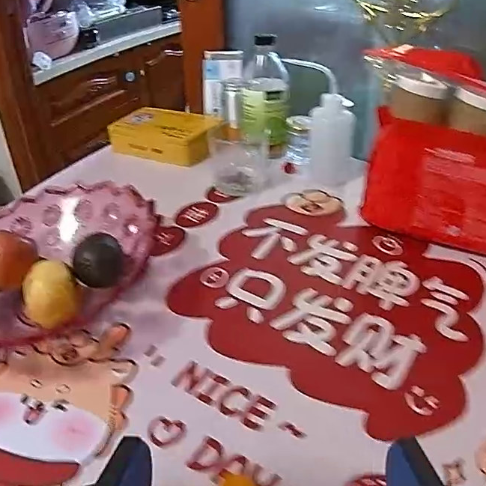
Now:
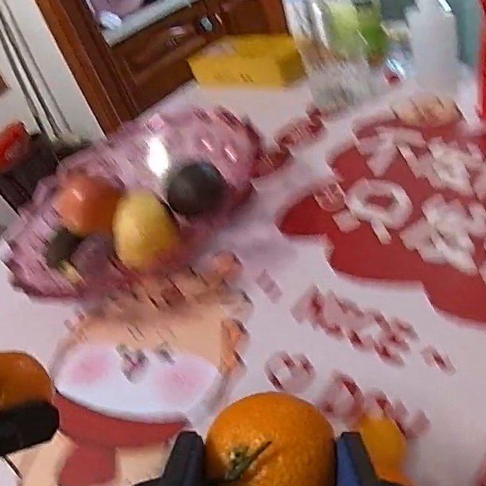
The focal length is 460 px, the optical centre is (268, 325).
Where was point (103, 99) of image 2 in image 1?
[20, 138]
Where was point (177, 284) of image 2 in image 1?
[74, 344]
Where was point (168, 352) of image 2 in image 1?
[64, 405]
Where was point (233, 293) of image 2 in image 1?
[123, 361]
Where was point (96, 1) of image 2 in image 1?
[33, 38]
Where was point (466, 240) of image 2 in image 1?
[329, 328]
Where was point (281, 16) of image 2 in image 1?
[199, 94]
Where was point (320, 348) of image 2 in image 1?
[194, 414]
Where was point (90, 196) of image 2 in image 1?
[6, 253]
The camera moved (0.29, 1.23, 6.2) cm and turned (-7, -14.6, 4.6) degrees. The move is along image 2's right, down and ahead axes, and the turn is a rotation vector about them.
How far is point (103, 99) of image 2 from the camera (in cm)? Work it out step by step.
In image 1: (20, 138)
Lens distortion: too large to triangulate
Depth ≈ 122.2 cm
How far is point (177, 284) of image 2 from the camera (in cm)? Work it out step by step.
In image 1: (74, 344)
Lens distortion: too large to triangulate
Depth ≈ 40.7 cm
